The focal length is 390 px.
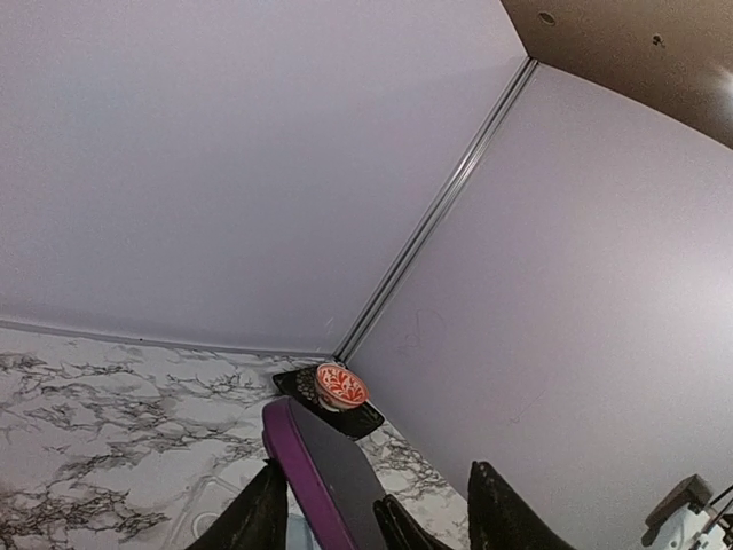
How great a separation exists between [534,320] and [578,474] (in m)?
0.343

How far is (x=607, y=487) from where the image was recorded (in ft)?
1.973

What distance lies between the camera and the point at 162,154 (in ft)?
1.561

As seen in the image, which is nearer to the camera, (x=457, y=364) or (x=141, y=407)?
(x=141, y=407)

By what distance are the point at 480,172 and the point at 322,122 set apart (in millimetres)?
455

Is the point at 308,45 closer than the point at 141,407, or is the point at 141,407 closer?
the point at 141,407

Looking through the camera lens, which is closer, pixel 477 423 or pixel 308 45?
pixel 308 45

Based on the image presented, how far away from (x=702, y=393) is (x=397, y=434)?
2.109 ft

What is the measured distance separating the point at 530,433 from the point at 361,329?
0.501 m

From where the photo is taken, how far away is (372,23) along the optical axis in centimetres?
56.0

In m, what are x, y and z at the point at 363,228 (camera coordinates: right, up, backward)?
(-0.022, 0.118, -0.834)

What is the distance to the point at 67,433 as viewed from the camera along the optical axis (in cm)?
34.1

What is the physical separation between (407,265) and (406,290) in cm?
6.4

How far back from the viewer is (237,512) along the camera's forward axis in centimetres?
6.8

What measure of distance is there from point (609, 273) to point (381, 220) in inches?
19.99

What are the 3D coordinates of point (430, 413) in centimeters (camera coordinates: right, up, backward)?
(13.3, -30.5, -87.0)

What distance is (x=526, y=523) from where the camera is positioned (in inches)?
2.43

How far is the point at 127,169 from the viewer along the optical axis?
1.480 ft

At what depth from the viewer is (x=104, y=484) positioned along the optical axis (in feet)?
1.064

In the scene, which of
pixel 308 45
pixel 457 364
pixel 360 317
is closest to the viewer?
pixel 308 45

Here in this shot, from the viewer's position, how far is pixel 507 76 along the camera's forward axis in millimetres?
852

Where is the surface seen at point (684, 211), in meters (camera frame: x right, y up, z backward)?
(0.635, 0.146, -0.606)

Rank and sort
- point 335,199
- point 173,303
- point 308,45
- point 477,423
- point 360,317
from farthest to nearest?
point 360,317
point 477,423
point 335,199
point 173,303
point 308,45
